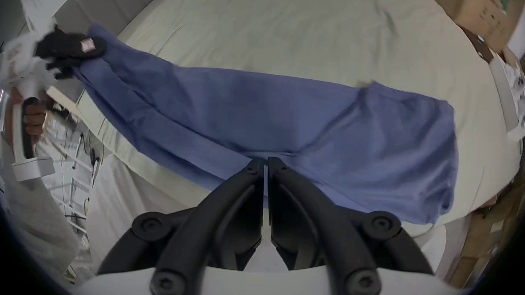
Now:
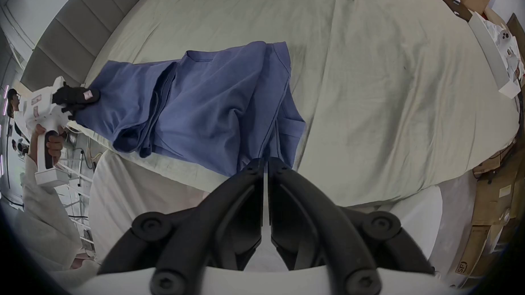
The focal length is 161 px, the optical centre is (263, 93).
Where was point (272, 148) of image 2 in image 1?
hidden
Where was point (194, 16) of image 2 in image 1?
[227, 21]
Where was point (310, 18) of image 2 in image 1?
[357, 49]
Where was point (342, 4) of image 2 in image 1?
[386, 38]
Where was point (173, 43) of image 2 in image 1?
[202, 48]
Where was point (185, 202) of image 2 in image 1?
hidden
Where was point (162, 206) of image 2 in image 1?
hidden
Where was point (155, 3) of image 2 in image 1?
out of view
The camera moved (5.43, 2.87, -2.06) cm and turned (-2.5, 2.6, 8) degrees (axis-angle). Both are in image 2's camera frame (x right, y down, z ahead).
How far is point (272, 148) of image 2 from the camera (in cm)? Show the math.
Same point in image 1: hidden, so can't triangulate
Depth by eye ≈ 17.4 cm
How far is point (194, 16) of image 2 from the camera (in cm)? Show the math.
Same point in image 1: (227, 21)
Lens distortion: too large to triangulate
Depth by eye ≈ 36.5 cm
